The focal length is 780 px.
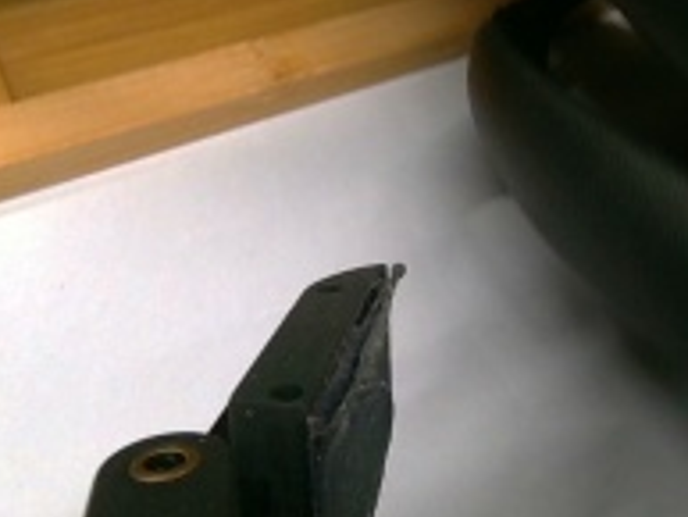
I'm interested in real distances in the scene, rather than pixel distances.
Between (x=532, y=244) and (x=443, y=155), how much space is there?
0.118 feet

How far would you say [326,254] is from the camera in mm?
180

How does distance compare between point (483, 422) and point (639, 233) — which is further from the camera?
point (483, 422)

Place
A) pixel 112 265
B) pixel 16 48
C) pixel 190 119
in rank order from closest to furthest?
pixel 112 265 → pixel 190 119 → pixel 16 48

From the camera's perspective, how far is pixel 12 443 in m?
0.16

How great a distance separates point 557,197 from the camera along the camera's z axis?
0.13 m

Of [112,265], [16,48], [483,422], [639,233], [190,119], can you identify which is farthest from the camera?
[16,48]

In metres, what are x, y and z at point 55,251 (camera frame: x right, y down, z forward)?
(-0.061, -0.001, 0.185)

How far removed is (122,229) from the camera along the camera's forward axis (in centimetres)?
18.8

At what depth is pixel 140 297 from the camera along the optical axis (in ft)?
0.58

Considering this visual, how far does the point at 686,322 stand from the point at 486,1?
0.501ft

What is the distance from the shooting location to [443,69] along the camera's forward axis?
22.2 centimetres

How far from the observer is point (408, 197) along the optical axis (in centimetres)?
19.1

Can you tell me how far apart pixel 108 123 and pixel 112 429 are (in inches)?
3.07

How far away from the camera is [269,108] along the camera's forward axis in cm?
20.9

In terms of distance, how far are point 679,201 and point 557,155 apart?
2.7 cm

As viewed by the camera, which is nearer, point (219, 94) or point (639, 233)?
point (639, 233)

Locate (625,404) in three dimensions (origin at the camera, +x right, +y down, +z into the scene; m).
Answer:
(0.058, 0.030, 0.151)

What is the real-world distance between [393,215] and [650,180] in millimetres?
83

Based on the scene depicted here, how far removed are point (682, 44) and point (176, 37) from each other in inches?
5.77

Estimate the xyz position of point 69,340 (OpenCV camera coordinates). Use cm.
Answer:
(-5.4, 1.7, 17.0)

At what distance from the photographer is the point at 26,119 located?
0.658ft

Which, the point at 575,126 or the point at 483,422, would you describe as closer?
the point at 575,126
